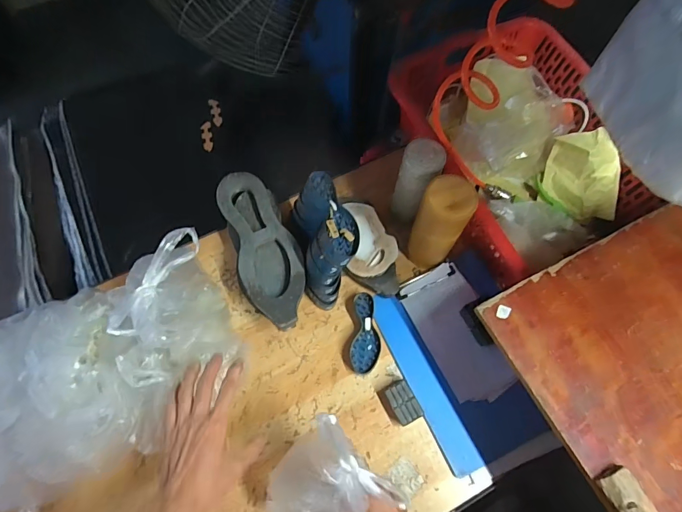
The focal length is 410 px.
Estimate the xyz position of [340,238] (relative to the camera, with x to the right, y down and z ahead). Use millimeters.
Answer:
(-1, -25, 579)

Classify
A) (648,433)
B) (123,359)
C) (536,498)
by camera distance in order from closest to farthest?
(648,433)
(123,359)
(536,498)

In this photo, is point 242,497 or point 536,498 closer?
point 242,497

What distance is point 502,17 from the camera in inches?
31.30

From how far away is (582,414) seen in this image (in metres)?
0.468

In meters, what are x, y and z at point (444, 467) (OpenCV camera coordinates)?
(0.162, 0.329, 0.638)

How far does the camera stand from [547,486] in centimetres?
119.6

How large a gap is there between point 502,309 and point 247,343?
1.397 feet

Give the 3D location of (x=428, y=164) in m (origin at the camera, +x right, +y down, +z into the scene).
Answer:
(0.137, -0.142, 0.637)

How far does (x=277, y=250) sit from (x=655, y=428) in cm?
56.7

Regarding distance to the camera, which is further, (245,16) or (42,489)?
(245,16)

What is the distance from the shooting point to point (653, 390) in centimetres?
47.7

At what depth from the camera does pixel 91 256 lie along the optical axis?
1.256 m

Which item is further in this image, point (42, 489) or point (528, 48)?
point (528, 48)

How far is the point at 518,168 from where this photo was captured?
76.2 cm

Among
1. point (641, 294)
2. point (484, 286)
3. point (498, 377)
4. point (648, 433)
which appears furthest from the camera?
point (484, 286)

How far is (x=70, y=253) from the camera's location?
4.241 feet

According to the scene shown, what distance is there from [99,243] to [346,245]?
1.012m

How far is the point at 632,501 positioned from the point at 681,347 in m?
0.200

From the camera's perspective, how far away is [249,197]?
0.743 m

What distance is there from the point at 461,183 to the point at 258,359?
0.441 meters

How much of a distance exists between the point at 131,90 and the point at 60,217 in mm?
542

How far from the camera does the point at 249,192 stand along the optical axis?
0.742 metres
